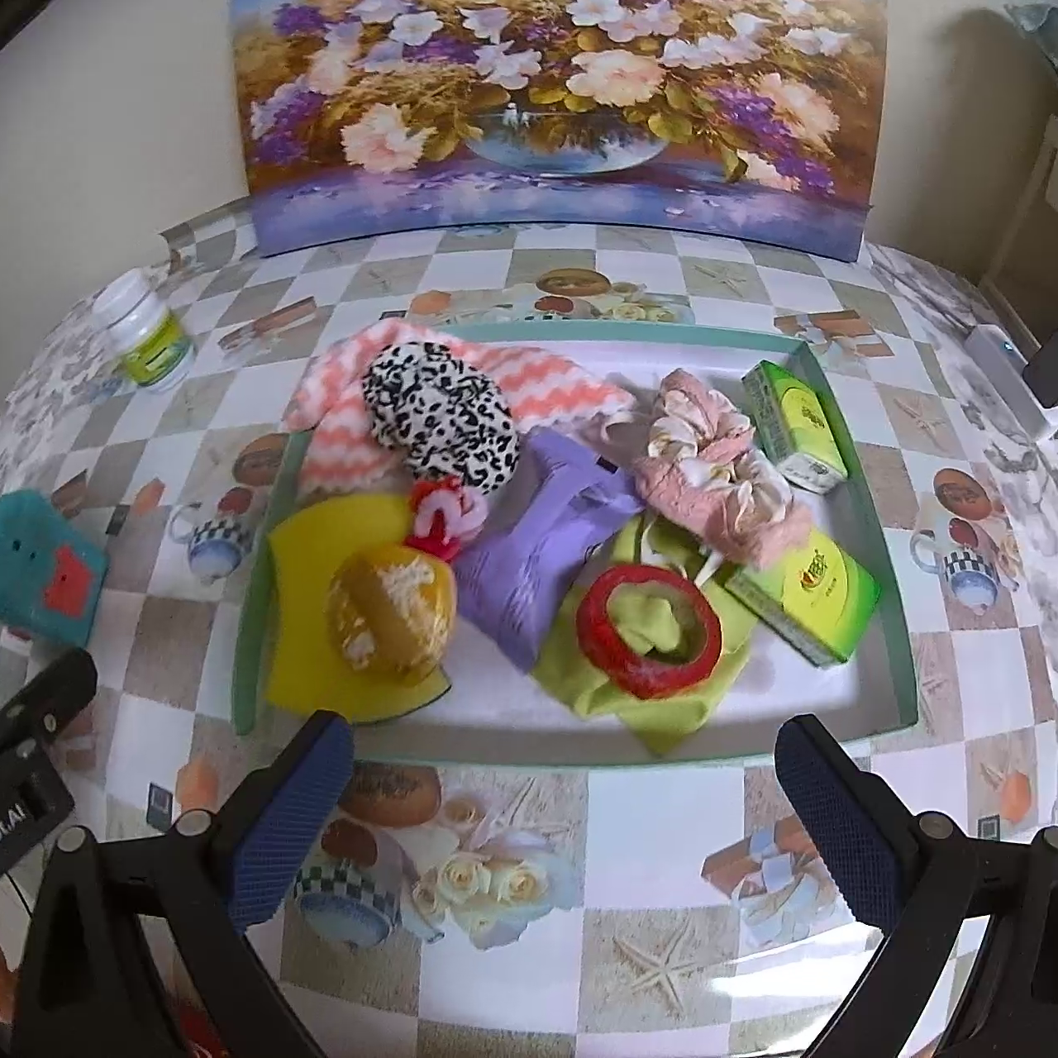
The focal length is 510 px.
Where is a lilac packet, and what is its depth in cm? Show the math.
Location: (516, 574)
Endpoints: (477, 627), (597, 455)
Span in pixels = sqrt((597 - 477)^2 + (627 - 455)^2) = 210 px
True span ≈ 8.9 cm
Distance from the camera = focal length * true span / span in pixels = 510 * 8.9 / 210 = 21.6 cm
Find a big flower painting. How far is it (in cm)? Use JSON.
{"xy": [713, 149], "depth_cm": 30.6}
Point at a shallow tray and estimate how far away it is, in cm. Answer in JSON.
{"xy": [498, 716], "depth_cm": 20.4}
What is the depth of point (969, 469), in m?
0.263
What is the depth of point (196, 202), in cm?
38.7
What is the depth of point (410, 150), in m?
0.316
